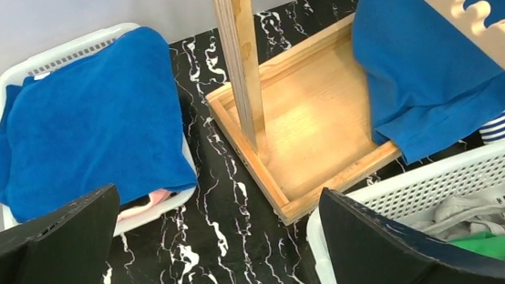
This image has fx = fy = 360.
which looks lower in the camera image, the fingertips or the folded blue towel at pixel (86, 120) The fingertips
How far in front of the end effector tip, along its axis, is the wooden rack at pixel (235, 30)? 181 mm
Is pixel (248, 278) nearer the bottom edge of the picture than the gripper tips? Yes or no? Yes
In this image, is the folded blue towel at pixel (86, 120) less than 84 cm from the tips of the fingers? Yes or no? Yes
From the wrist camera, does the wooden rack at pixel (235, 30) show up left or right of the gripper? Right
